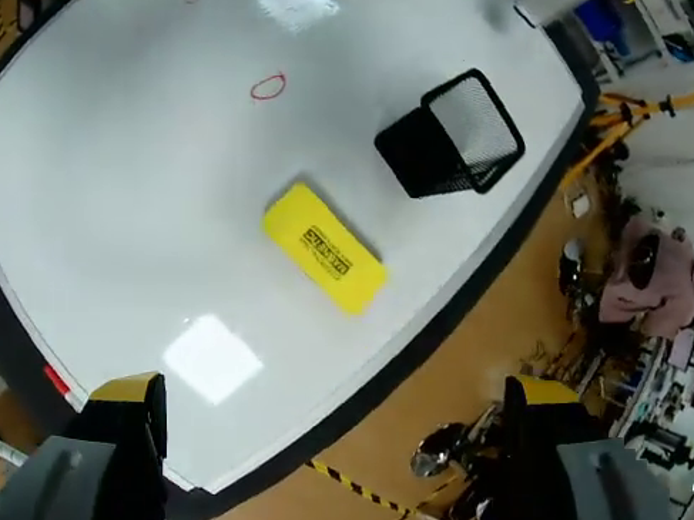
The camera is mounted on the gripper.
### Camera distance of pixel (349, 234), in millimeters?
About 241 millimeters.

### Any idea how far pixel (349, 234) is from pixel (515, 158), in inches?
About 5.8 inches.

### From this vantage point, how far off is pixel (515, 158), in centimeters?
About 19.8 centimeters.

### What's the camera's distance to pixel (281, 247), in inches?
About 9.0 inches.

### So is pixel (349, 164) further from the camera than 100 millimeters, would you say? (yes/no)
Yes.

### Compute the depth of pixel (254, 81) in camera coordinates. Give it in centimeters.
About 22.9 centimeters.

